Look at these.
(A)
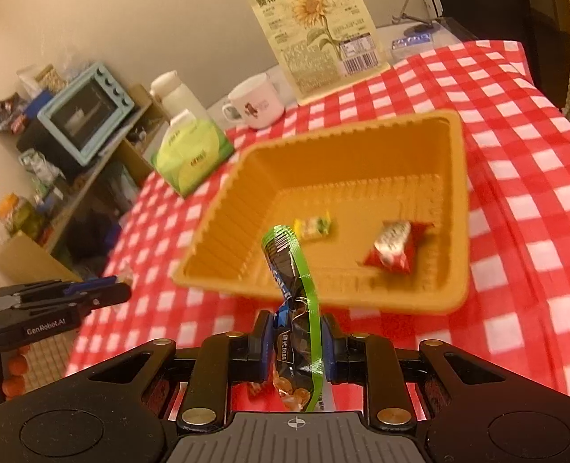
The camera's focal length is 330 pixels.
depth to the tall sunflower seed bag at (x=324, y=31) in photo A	20.3 inches
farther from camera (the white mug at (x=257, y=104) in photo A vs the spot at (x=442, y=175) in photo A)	The white mug at (x=257, y=104) in photo A
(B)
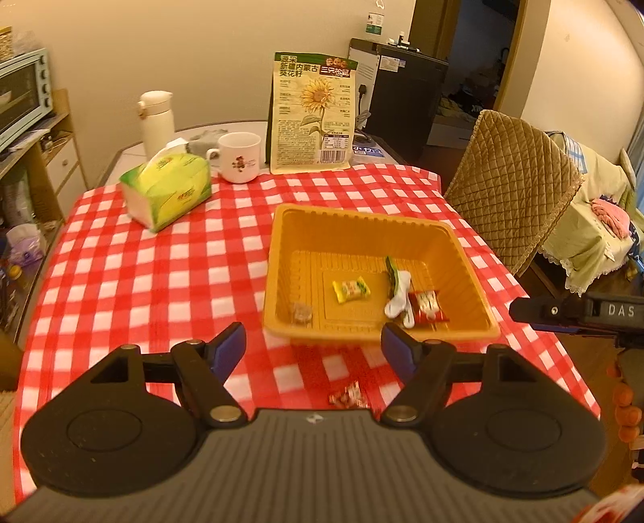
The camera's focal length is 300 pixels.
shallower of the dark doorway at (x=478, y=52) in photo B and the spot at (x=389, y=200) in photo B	The spot at (x=389, y=200) in photo B
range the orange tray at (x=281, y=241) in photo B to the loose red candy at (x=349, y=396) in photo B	7.8 inches
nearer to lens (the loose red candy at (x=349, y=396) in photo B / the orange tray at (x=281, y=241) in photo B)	The loose red candy
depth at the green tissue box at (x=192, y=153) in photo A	22.0 inches
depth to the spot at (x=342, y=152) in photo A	14.5 inches
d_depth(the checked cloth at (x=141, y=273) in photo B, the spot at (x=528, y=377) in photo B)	12.1 inches
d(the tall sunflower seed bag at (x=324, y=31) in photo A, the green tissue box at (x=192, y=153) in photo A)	12.7 inches
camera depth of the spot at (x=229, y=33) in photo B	35.5 inches
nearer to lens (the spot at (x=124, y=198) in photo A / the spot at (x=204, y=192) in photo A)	The spot at (x=204, y=192) in photo A
